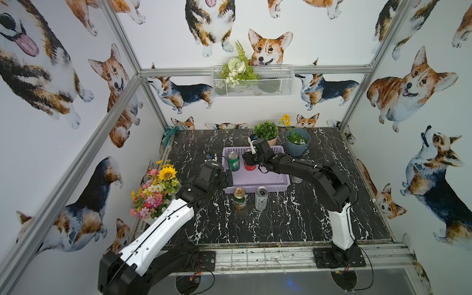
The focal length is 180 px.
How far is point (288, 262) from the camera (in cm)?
75.4
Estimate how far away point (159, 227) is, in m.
0.458
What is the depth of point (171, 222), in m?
0.473
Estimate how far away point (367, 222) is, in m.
0.857
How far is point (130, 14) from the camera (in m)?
0.762
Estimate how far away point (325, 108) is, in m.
1.162
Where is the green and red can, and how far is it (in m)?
(239, 197), 0.824 m
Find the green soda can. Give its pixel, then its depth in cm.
(233, 159), 95.8 cm
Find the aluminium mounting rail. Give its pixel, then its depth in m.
(230, 259), 0.764 m
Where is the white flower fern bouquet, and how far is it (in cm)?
(237, 69), 79.6 cm
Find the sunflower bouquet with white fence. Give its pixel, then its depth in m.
(160, 187), 0.779 m
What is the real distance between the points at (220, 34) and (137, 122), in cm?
59.1
